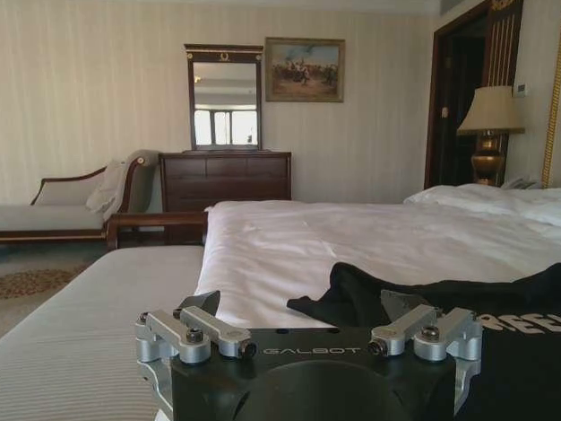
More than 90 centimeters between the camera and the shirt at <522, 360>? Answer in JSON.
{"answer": false}
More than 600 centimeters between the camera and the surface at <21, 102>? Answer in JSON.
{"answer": false}
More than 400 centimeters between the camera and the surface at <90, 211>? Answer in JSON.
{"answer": false}
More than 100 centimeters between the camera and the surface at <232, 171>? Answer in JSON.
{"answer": true}
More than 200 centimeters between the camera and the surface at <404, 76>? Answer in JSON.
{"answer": true}
